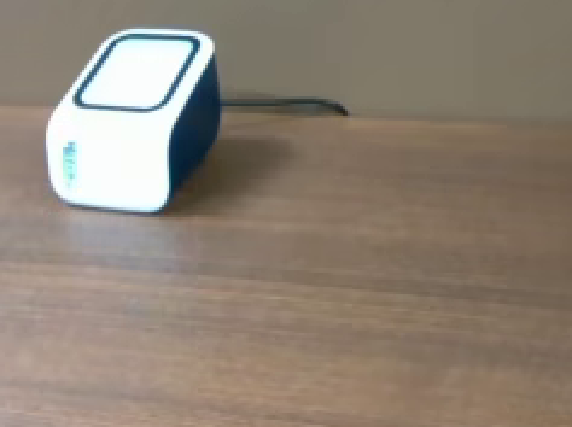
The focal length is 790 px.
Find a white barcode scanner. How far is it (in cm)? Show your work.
Pixel: (136, 117)
Edges: (49, 120), (218, 120)
Span in pixels = 218 − 49 = 169 px
True span ≈ 11.2 cm
Distance from the camera = focal length × true span / span in pixels = 790 × 11.2 / 169 = 52.4 cm
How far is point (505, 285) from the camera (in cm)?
42.6
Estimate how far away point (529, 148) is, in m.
0.574
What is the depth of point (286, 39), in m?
0.625
